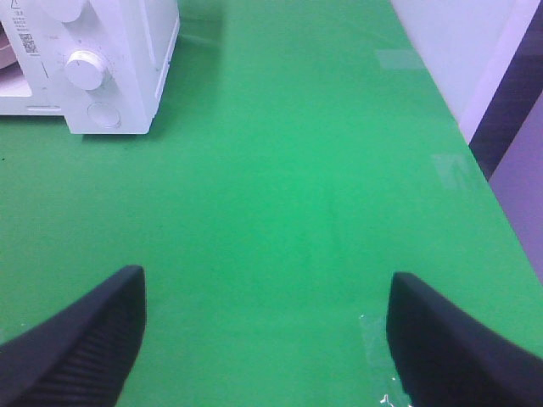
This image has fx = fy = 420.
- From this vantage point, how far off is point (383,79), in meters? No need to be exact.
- 0.64 m.
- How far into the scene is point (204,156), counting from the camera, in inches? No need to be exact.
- 20 in.
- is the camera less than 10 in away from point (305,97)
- Nope.
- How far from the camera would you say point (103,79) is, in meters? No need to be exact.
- 0.44 m.
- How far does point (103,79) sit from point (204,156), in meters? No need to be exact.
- 0.14 m.
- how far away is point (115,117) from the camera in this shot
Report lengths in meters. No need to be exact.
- 0.49 m.
